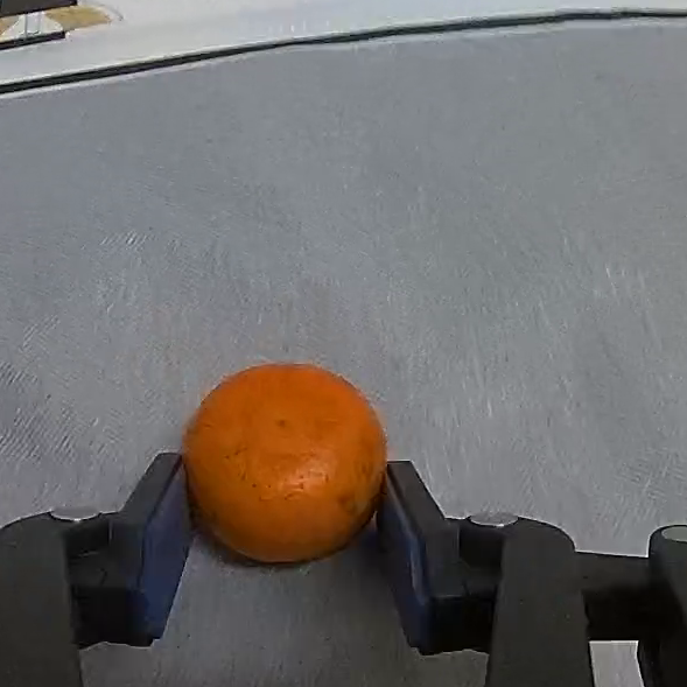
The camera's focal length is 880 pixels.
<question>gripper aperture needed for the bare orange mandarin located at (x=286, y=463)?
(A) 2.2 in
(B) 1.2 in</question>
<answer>(B) 1.2 in</answer>
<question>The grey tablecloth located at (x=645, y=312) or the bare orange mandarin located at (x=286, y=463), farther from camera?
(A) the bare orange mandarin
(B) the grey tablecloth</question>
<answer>(B) the grey tablecloth</answer>
